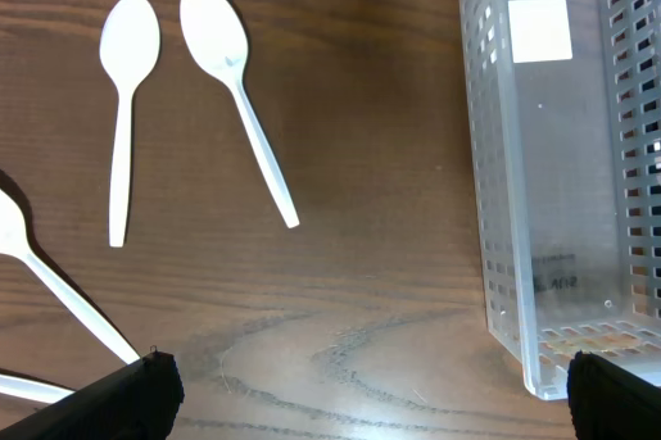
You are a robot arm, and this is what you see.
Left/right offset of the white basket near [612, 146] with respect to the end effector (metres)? Estimate: 0.177m to the right.
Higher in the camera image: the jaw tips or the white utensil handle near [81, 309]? The white utensil handle near [81, 309] is higher in the camera image.
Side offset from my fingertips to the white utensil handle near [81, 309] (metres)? About 0.192m to the left.
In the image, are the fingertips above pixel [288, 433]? Yes.
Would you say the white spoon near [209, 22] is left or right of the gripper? That's left.
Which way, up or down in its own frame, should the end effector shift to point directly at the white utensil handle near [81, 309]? Move down.
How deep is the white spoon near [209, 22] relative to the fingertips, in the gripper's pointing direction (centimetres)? Looks like 24.1cm.
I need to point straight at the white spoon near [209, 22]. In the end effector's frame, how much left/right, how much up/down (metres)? The gripper should go 0.107m to the left and 0.075m up.
